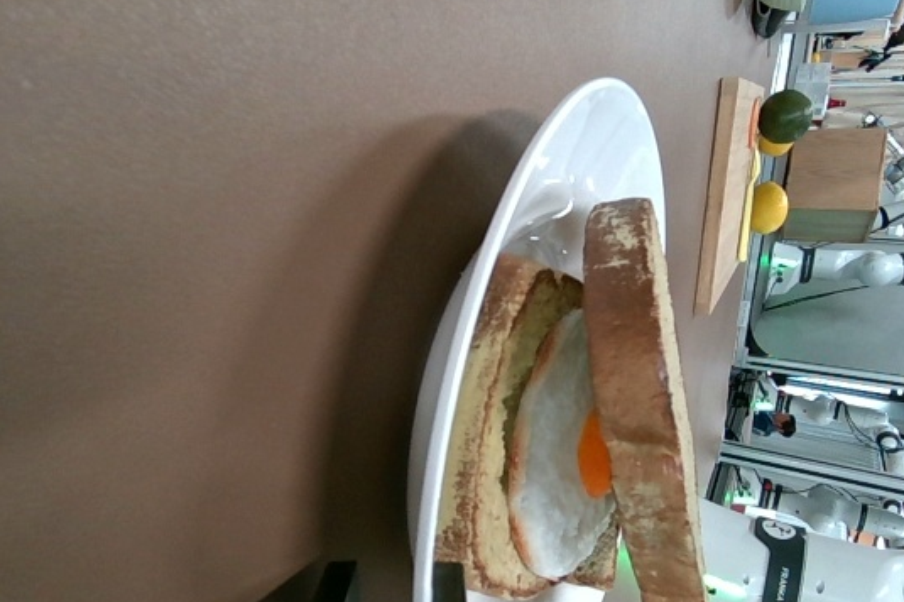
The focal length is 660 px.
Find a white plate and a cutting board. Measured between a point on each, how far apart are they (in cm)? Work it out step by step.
White plate: at (593, 153), depth ≈ 21.1 cm
Cutting board: at (732, 176), depth ≈ 69.1 cm
Offset in the image plane ≈ 29.1 cm
Depth offset = 69.1 − 21.1 = 48.0 cm
Straight-line distance = √(offset in the image plane² + depth offset²) = √(29.1² + 48.0²) = 56.1 cm
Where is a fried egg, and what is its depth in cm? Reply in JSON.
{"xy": [560, 464], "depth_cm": 20.0}
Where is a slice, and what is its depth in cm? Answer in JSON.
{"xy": [639, 389], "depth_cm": 15.7}
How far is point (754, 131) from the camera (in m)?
0.808
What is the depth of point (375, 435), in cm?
16.4
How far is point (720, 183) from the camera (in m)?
0.655
